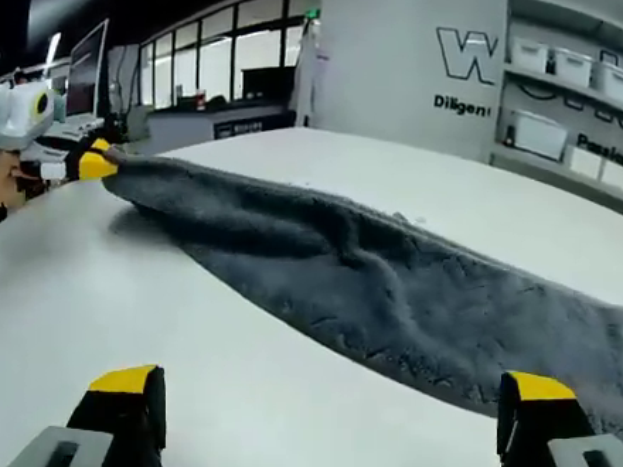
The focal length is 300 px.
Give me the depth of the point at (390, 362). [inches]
7 in
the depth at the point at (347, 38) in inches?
93 in
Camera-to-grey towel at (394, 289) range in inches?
9 in
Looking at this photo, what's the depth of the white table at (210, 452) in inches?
5 in
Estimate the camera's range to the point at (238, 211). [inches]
12 in
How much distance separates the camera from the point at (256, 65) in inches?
147 in
